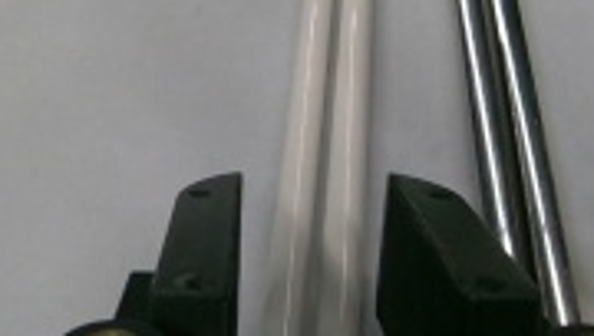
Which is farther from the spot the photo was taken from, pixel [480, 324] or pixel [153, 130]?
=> pixel [153, 130]
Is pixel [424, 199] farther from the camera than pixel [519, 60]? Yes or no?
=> no
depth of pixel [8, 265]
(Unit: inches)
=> 4.8
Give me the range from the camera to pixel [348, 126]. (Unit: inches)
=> 5.2
